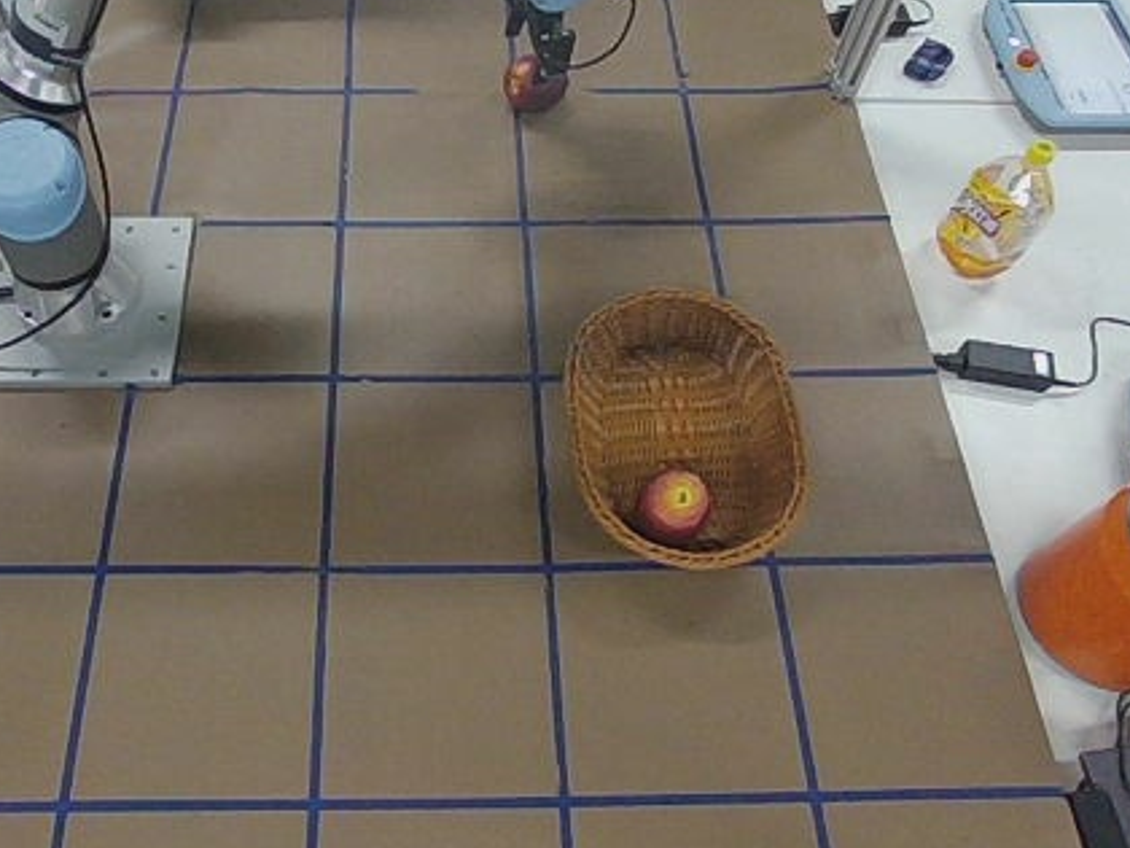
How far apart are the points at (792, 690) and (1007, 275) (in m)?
0.72
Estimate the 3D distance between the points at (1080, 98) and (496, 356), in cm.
100.6
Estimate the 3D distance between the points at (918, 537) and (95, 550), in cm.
88.7
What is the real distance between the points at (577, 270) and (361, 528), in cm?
44.0
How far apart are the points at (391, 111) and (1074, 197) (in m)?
0.98
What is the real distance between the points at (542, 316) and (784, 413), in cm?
31.2
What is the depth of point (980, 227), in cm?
128.6
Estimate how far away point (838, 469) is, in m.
1.11
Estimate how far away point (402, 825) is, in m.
0.93
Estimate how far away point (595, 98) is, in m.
1.41
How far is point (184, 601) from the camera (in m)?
1.04
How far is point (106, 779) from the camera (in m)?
0.96
